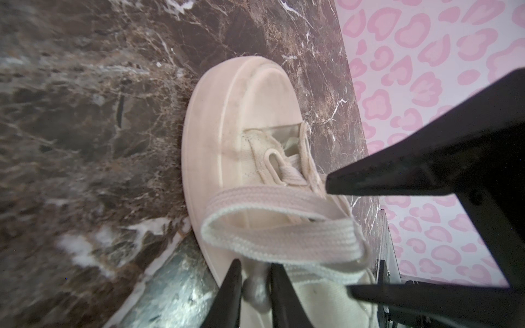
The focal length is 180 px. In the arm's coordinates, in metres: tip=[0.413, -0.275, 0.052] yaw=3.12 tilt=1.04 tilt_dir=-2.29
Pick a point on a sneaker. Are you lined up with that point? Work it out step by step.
Sneaker: pixel (285, 212)
Where the gripper would land, going straight down: (216, 260)
Gap right in the picture ≈ -0.014 m, ignoring height (the point only appears right of the landing spot because of the viewpoint)
Gap up in the picture ≈ 0.026 m
Picture right, in the arm's axes = (cos(yaw), sin(yaw)) = (cos(3.12), sin(3.12)) = (-1.000, 0.022)
Picture up, in the arm's axes = (-sin(yaw), cos(yaw)) = (-0.022, -1.000)
Move = gap right · picture right + gap up · picture up = -0.014 · (-1.000, 0.022) + 0.026 · (-0.022, -1.000) = (0.013, -0.026) m
Goal = tip + move = (0.413, -0.275) + (0.013, -0.026) = (0.426, -0.301) m
Length of the move = √(0.013² + (-0.026)²) = 0.029 m
Lined up (within 0.02 m)? 0.029 ≥ 0.02, so no
